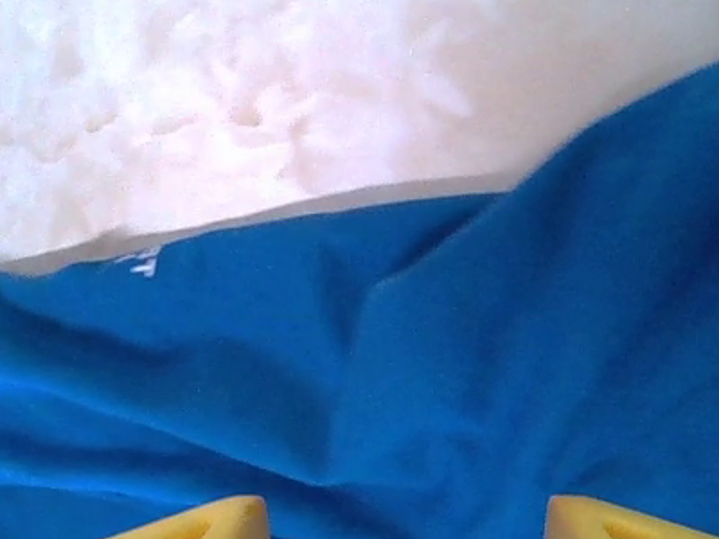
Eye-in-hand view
As far as I can tell, point (17, 112) is 29.1 centimeters from the camera.
Point (42, 31) has a depth from the camera of 27.9 centimeters.
The distance from the camera to point (646, 112) is 13.8 centimeters.
Point (374, 329) sits 16.7 centimeters from the camera.
Point (200, 363) is at a depth of 20.8 centimeters.
